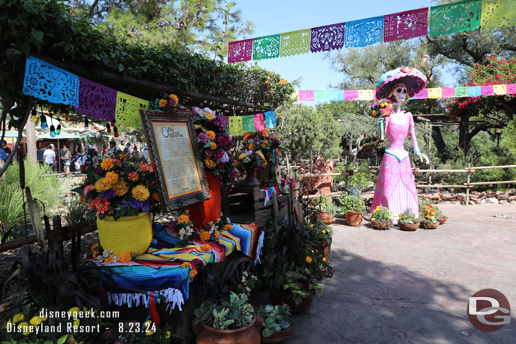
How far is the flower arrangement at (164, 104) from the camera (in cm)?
289.5
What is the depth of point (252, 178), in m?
3.77
